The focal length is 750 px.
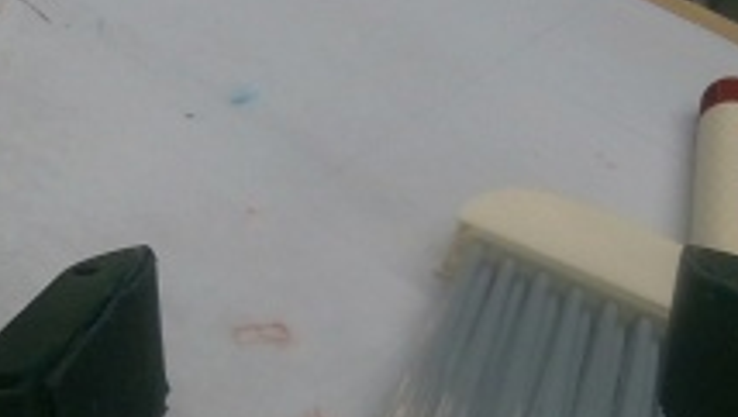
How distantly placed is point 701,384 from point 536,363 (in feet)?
0.316

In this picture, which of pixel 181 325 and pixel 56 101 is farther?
pixel 56 101

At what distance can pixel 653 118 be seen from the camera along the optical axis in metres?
0.329

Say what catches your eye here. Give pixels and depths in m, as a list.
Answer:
- bristles [556,391]: 0.178 m

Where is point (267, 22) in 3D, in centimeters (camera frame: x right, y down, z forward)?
(-4.1, -7.5, 31.0)

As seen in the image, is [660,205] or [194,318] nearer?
[194,318]

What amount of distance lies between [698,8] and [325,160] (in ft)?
1.210

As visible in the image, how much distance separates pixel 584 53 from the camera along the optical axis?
1.192ft

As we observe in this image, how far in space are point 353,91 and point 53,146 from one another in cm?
11.1

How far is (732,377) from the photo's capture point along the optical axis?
0.278ft

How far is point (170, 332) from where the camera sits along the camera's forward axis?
17.9 centimetres

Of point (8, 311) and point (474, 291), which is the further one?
point (474, 291)

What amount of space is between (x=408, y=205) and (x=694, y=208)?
0.111 meters

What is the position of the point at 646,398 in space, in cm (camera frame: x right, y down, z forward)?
(6.8, 4.7, 18.3)

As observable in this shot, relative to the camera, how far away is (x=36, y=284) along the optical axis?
7.07 inches

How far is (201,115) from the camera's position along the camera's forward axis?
249mm

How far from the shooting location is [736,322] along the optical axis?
3.35 inches

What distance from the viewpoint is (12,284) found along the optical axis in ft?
0.583
